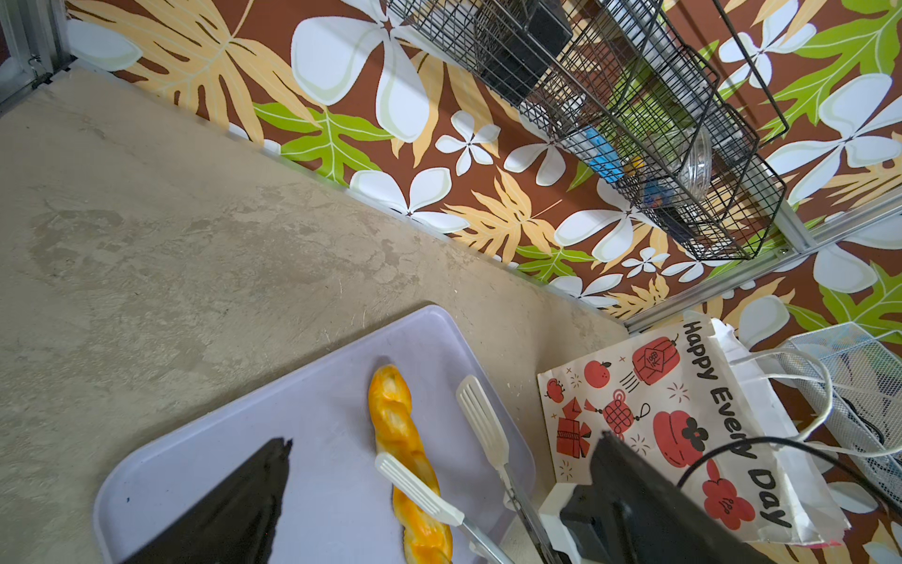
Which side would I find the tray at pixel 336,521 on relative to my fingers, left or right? Left, judging by the image.
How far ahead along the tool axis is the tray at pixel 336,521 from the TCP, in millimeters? About 100 mm along the axis.
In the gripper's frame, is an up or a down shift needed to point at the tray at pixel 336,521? The gripper should go down.
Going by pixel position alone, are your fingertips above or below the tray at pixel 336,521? In the picture, the fingertips are above the tray at pixel 336,521.
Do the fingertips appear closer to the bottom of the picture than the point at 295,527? No.
